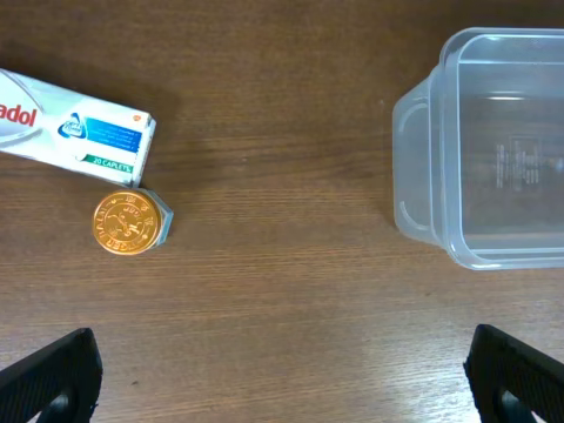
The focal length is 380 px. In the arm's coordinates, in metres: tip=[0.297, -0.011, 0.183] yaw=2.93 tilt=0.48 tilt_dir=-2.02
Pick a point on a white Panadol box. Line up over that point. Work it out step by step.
White Panadol box: at (13, 115)
Where the gripper would land: (254, 259)
Gap right in the image ≈ -0.154 m
Gap up in the image ≈ 0.095 m
Image right, in the arm's axes = (cos(yaw), sin(yaw)) = (cos(2.93), sin(2.93)) = (-0.978, 0.210)
Image up, in the arm's axes = (-sin(yaw), cos(yaw)) = (-0.210, -0.978)
Move = gap right · image right + gap up · image up = -0.154 · (-0.978, 0.210) + 0.095 · (-0.210, -0.978) = (0.131, -0.125) m
New position = tip + move = (0.297, -0.011) + (0.131, -0.125) = (0.428, -0.136) m
Length of the move = √(0.131² + (-0.125)²) = 0.181 m
Lined up to begin with (within 0.02 m)? 0.181 ≥ 0.02, so no
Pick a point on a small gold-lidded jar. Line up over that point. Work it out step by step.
Small gold-lidded jar: at (131, 222)
Where the gripper would land: (254, 259)
Gap right in the image ≈ -0.075 m
Gap up in the image ≈ 0.029 m
Image right, in the arm's axes = (cos(yaw), sin(yaw)) = (cos(2.93), sin(2.93)) = (-0.978, 0.210)
Image up, in the arm's axes = (-sin(yaw), cos(yaw)) = (-0.210, -0.978)
Move = gap right · image right + gap up · image up = -0.075 · (-0.978, 0.210) + 0.029 · (-0.210, -0.978) = (0.067, -0.044) m
New position = tip + move = (0.297, -0.011) + (0.067, -0.044) = (0.364, -0.055) m
Length of the move = √(0.067² + (-0.044)²) = 0.080 m
Lined up to begin with (within 0.02 m)? 0.080 ≥ 0.02, so no
